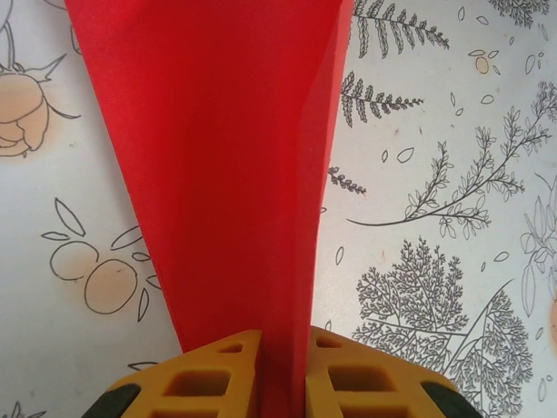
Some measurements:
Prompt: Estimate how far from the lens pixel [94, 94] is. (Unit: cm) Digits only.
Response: 8.5

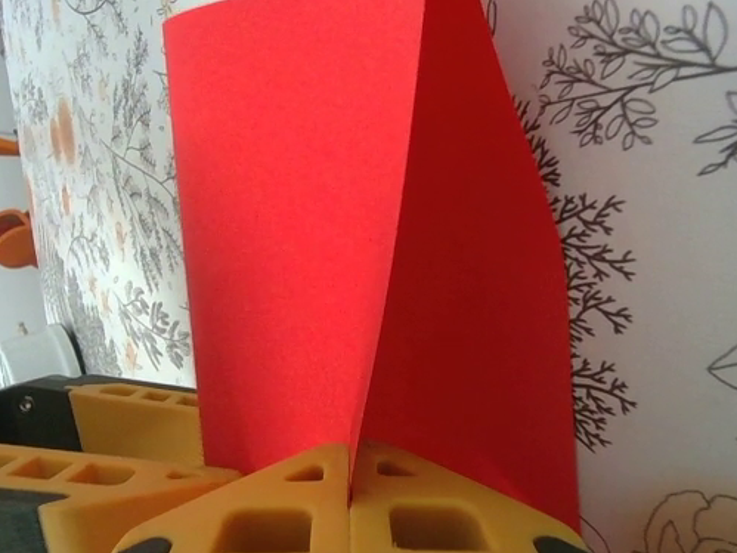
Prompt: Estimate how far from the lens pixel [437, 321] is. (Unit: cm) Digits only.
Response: 9.0

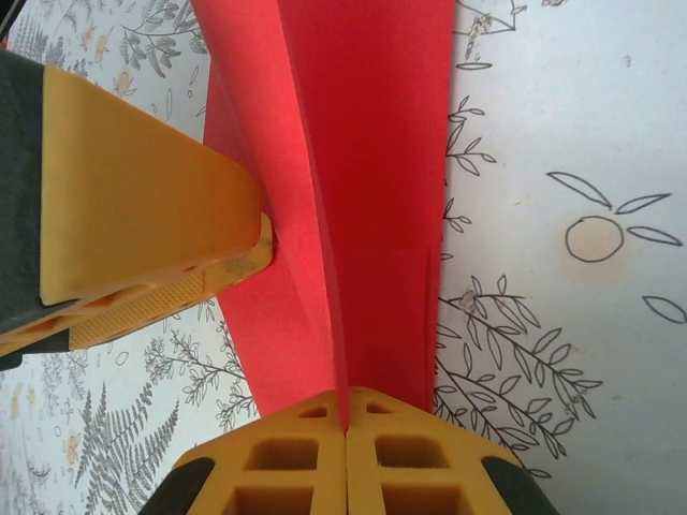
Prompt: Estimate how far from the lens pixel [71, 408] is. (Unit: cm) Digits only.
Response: 22.0

